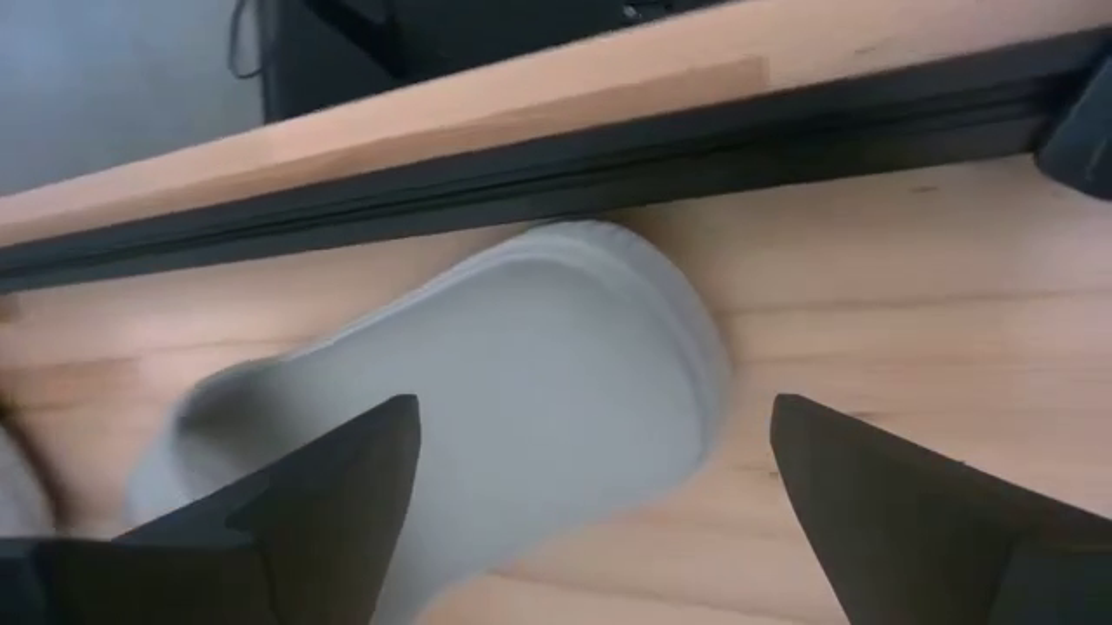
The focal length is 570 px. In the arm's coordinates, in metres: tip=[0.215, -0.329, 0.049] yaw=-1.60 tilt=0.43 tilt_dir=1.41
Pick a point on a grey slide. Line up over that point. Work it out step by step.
Grey slide: at (549, 348)
Where the gripper would land: (660, 344)
Offset right in the picture ≈ -0.034 m
Offset up in the picture ≈ -0.008 m
Picture right, in the arm's axes = (cos(yaw), sin(yaw)) = (cos(-1.60), sin(-1.60)) = (-0.029, -1.000)
Picture up, in the arm's axes = (-sin(yaw), cos(yaw)) = (1.000, -0.029)
Move = offset right × picture right + offset up × picture up = -0.034 × (-0.029, -1.000) + (-0.008) × (1.000, -0.029) = (-0.007, 0.034) m
Target = tip + move = (0.215, -0.329) + (-0.007, 0.034) = (0.208, -0.295) m
Distance to move = √((-0.007)² + 0.034²) = 0.035 m
Lined up already (within 0.02 m)? 0.035 ≥ 0.02, so no
